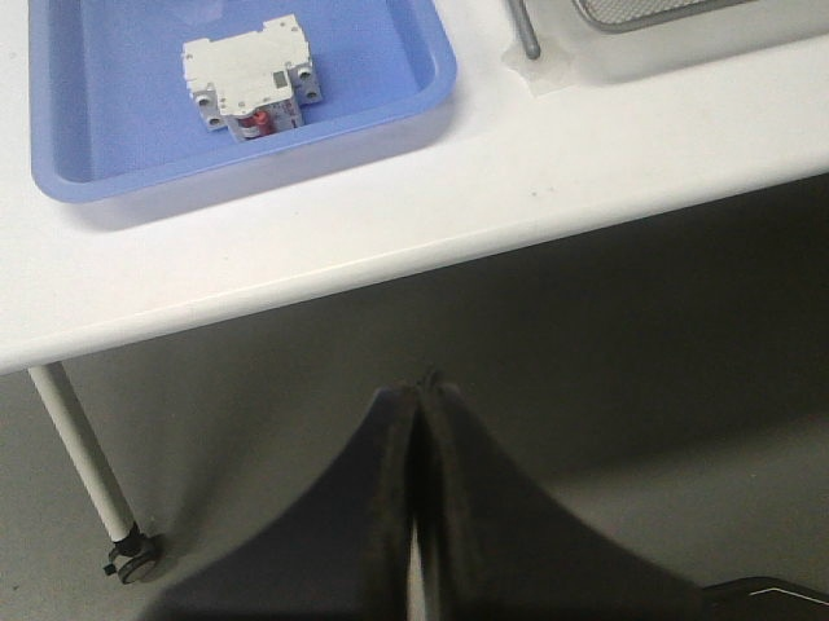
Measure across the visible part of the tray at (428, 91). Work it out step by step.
Actual span ≈ 25.7 cm
Opposite edges: (31, 101), (443, 101)
Span in pixels = 443 - 31 = 412 px
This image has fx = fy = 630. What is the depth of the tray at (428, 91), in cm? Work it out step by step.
Depth = focal length · actual span / span in pixels = 630 · 25.7 / 412 = 39.3 cm
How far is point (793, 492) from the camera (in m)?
0.977
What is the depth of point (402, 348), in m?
1.155
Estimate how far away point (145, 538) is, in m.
1.077
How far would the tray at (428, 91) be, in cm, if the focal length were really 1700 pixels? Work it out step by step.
Depth = focal length · actual span / span in pixels = 1700 · 25.7 / 412 = 106.0 cm
